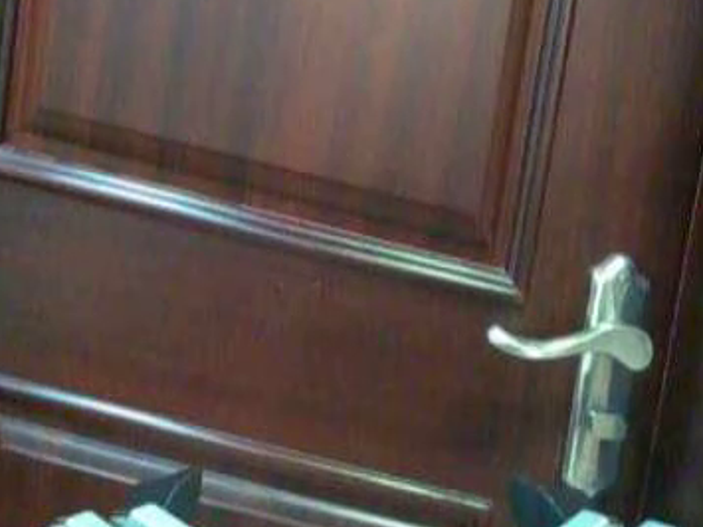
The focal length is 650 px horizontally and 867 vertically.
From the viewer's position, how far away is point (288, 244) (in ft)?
1.67

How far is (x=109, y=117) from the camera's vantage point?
1.657 feet

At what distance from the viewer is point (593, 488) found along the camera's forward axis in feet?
1.65

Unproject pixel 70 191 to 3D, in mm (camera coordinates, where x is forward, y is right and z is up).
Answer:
(507, -225, 43)

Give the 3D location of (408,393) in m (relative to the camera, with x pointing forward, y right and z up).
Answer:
(0.514, 0.045, -0.078)

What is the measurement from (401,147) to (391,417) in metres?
0.16

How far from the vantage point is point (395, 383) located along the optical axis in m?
0.51

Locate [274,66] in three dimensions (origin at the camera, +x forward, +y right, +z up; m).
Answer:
(0.503, -0.061, 0.115)

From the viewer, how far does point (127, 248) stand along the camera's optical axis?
0.51m

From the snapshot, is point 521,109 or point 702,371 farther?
point 521,109

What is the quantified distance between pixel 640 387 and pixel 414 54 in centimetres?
25.9

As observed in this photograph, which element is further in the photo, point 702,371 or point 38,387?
point 38,387

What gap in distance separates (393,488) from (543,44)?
0.936ft

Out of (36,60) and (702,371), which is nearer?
(702,371)

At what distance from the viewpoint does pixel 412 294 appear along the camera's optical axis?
510 mm

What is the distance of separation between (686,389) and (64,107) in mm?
499

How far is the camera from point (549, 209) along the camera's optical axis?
0.51 m

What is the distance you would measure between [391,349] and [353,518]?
10.7 centimetres

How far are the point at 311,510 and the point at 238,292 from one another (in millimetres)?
145

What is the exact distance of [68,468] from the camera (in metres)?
0.52

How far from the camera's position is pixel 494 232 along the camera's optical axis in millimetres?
509
